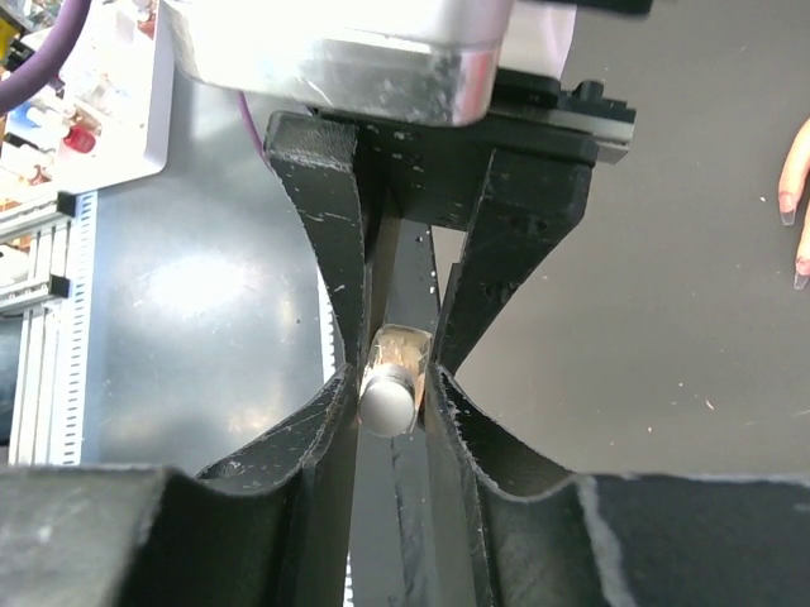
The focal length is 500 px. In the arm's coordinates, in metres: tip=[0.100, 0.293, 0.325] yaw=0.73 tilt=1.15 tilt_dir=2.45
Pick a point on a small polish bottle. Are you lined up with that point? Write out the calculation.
Small polish bottle: pixel (392, 388)
Spot straight below the gripper: (392, 374)
Gap right in the image ≈ 0.004 m
Gap up in the image ≈ -0.006 m
Image right, in the arm's axes = (cos(yaw), sin(yaw)) = (cos(0.73), sin(0.73)) = (0.745, 0.667)
Image up, in the arm's axes = (-sin(yaw), cos(yaw)) = (-0.667, 0.745)
Move = gap right × image right + gap up × image up = 0.004 × (0.745, 0.667) + (-0.006) × (-0.667, 0.745) = (0.007, -0.002) m
New position = tip + move = (0.100, 0.293) + (0.007, -0.002) = (0.107, 0.291) m
Length of the move = √(0.007² + (-0.002)²) = 0.007 m
Lined up (within 0.02 m)? 0.007 < 0.02, so yes
